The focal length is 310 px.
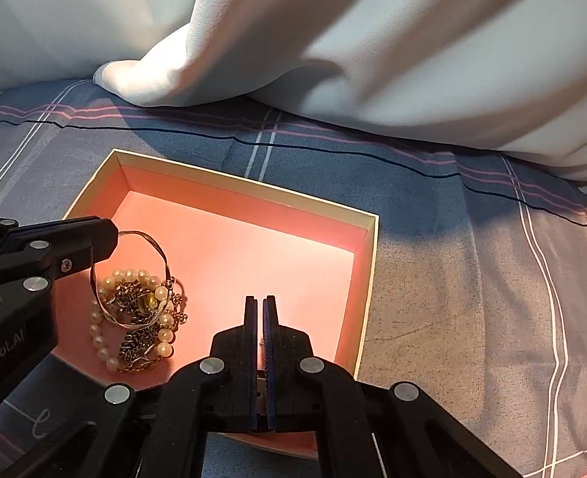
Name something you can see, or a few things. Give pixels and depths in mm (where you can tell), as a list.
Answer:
- thin silver bangle (138, 275)
- pink-lined box (367, 262): 186 mm

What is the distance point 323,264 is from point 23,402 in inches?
9.64

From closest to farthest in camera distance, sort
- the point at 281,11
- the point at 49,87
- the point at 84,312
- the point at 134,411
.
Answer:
the point at 134,411, the point at 281,11, the point at 84,312, the point at 49,87

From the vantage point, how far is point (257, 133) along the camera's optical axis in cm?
29.0

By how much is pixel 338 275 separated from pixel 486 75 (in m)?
0.19

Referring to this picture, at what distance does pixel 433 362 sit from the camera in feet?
0.61

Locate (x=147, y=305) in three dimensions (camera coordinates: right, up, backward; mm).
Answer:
(-93, -44, -180)

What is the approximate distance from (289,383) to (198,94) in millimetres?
263

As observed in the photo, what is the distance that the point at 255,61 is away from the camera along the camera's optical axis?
0.650 feet

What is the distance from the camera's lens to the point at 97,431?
0.05 meters

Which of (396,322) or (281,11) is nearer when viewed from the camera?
(281,11)

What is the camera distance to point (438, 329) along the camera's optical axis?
0.20 meters

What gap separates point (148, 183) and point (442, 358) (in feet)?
0.84

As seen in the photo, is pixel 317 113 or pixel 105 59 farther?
pixel 105 59

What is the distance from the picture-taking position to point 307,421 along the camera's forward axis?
6.9 cm

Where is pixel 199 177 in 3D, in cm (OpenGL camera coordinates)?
(-6.4, 4.2, -20.2)

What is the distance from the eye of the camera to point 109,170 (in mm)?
196

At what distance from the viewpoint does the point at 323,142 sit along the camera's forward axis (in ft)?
0.94
